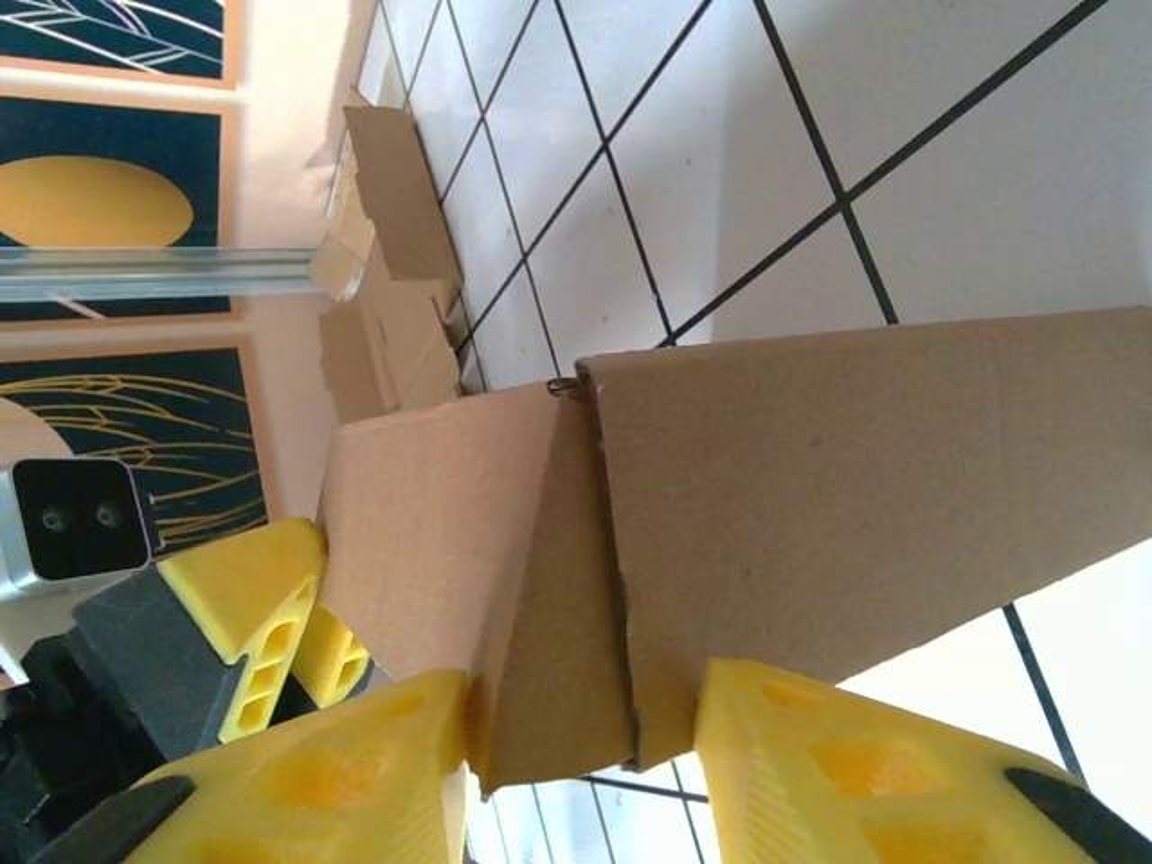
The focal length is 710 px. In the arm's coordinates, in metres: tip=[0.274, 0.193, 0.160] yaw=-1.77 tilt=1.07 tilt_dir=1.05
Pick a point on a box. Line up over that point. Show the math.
Box: pixel (814, 503)
Spot straight below the gripper: (591, 701)
Error right in the image: about 0.006 m
Error up in the image: about 0.024 m
Image right, in the arm's axes = (cos(yaw), sin(yaw)) = (cos(-1.77), sin(-1.77)) = (-0.198, -0.980)
Image up, in the arm's axes = (-sin(yaw), cos(yaw)) = (0.980, -0.198)
Move = error right * image right + error up * image up = 0.006 * (-0.198, -0.980) + 0.024 * (0.980, -0.198) = (0.022, -0.011) m
New position = tip + move = (0.274, 0.193) + (0.022, -0.011) = (0.296, 0.182) m
Distance to move = sqrt(0.022^2 + (-0.011)^2) = 0.025 m
Lined up before the move (within 0.02 m)? 0.025 >= 0.02, so no
